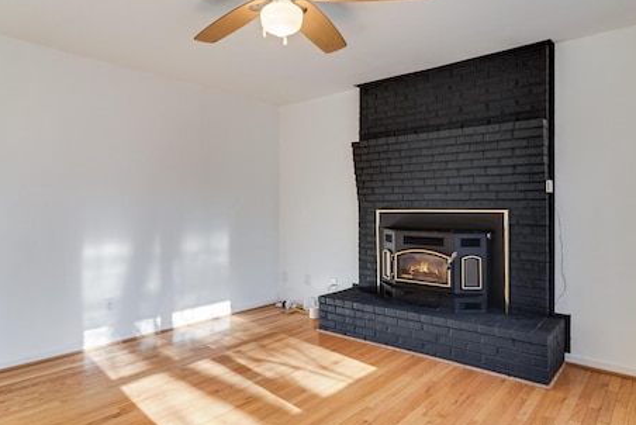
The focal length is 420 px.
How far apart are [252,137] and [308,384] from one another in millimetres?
3031

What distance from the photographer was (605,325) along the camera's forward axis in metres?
3.29

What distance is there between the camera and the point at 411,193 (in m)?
4.11

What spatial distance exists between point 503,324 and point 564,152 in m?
1.45

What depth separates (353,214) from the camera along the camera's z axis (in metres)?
4.67

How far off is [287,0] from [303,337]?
296 cm

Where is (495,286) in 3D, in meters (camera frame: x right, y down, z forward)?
(1.51, 0.63, 3.66)

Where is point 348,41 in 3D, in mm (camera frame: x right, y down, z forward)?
(223, -1320, 3239)

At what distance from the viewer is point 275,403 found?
262 centimetres

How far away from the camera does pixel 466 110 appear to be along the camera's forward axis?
3.83m

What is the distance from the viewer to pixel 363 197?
175 inches

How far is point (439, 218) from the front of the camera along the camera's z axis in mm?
3960

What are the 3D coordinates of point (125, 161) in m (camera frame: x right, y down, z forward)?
(-1.79, -0.48, 3.73)

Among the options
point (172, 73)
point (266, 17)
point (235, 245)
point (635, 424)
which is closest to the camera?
point (266, 17)

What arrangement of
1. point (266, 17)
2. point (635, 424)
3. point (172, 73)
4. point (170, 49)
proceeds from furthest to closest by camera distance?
point (172, 73)
point (170, 49)
point (635, 424)
point (266, 17)

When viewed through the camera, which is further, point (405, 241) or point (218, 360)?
point (405, 241)

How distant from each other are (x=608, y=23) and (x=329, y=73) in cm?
214

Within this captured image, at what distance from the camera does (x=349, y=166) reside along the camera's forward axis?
4701 mm

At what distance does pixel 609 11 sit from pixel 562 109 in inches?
29.3

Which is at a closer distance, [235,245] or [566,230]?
[566,230]

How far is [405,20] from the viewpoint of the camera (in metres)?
2.89

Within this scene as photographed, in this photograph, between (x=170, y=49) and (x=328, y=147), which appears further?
(x=328, y=147)

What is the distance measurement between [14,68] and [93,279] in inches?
70.5
